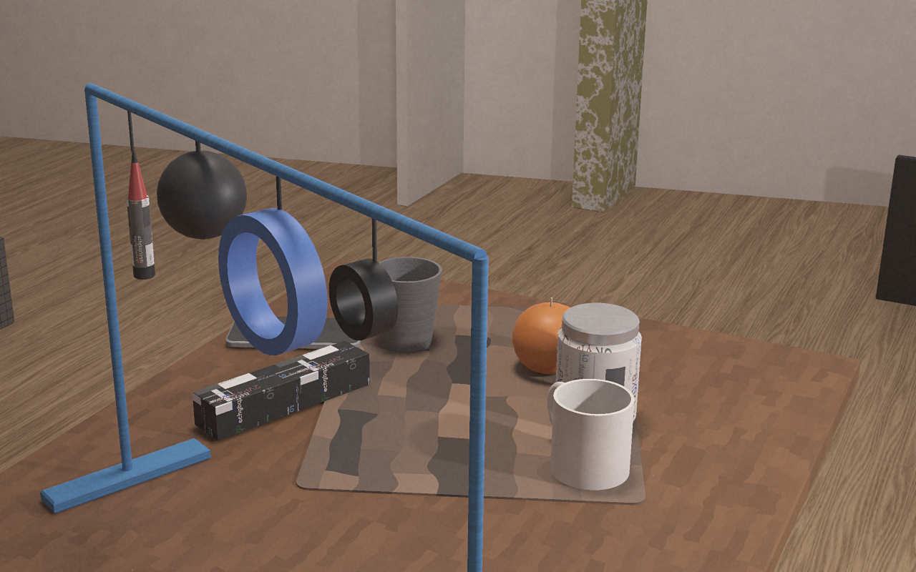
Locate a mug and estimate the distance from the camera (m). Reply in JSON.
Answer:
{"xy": [590, 437], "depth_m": 1.203}

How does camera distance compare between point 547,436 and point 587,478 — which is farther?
point 547,436

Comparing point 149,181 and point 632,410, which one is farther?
point 149,181

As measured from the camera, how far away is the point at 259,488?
122.5 cm

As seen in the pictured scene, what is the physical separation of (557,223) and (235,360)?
2633mm

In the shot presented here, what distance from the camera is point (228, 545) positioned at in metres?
1.14

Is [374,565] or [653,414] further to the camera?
[653,414]

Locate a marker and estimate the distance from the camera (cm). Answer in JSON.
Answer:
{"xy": [139, 224], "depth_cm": 107.5}

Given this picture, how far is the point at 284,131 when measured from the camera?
15.123ft

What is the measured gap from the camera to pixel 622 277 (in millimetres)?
3633

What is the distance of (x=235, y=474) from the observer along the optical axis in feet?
4.10

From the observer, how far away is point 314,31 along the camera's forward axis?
4447 millimetres

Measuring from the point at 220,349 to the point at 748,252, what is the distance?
258.2cm

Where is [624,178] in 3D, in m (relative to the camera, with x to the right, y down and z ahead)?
(0.543, -0.352, 4.264)

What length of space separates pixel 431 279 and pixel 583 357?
0.798 ft

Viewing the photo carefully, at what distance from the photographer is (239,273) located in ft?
3.07

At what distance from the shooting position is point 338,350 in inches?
55.60

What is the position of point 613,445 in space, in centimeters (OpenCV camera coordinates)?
(14.4, 14.8, 121.0)

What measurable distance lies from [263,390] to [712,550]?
47.5 centimetres
